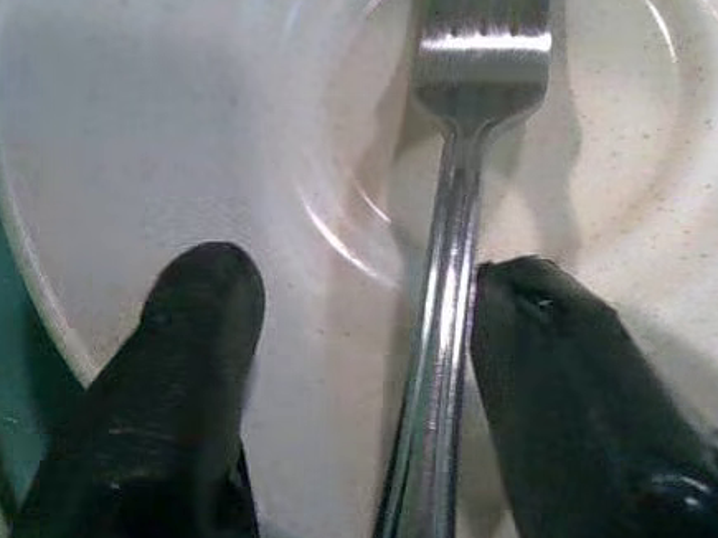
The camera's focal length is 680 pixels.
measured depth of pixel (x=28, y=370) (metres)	0.140
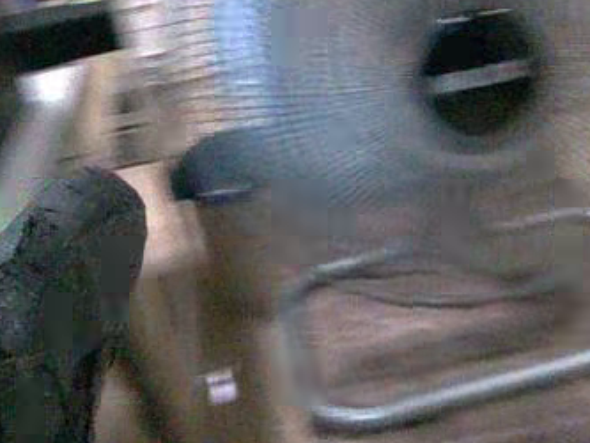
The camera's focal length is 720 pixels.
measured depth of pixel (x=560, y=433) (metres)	0.569
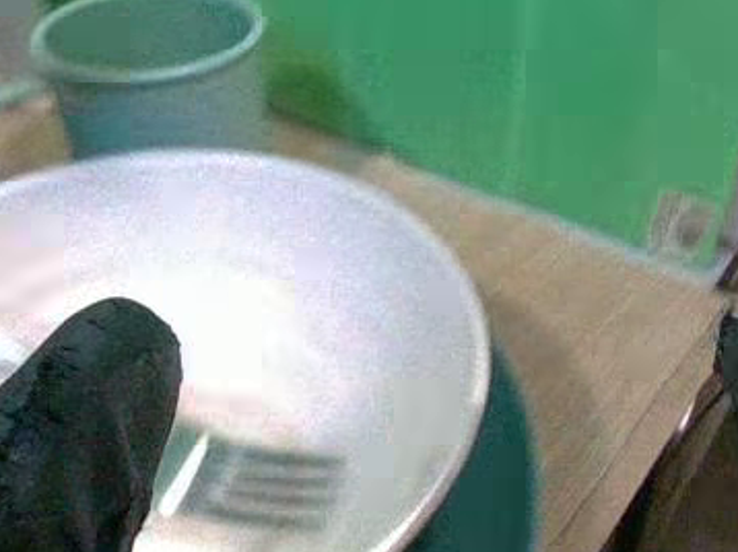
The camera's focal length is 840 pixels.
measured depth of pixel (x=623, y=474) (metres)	0.234
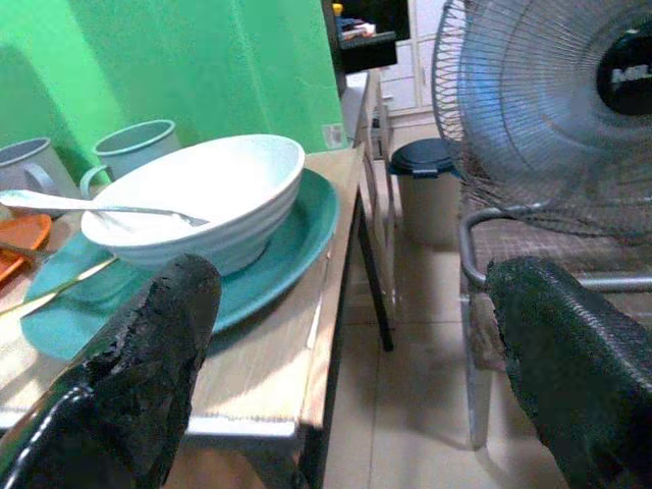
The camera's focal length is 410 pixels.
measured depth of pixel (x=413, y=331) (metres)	1.032
